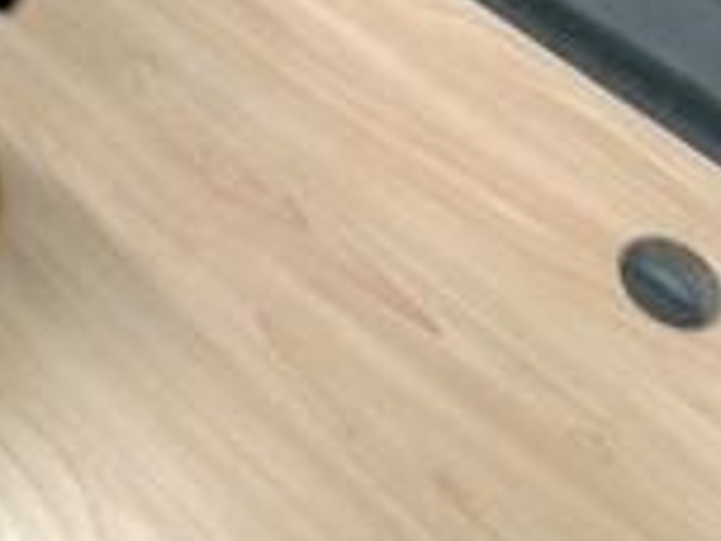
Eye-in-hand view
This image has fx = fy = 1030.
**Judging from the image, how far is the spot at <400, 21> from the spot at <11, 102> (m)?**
Somewhere around 0.209 m.

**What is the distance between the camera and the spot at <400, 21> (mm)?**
539 mm.

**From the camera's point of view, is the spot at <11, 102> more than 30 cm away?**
Yes.

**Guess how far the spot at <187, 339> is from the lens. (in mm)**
Estimated at 401 mm.

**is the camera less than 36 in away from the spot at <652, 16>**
No.

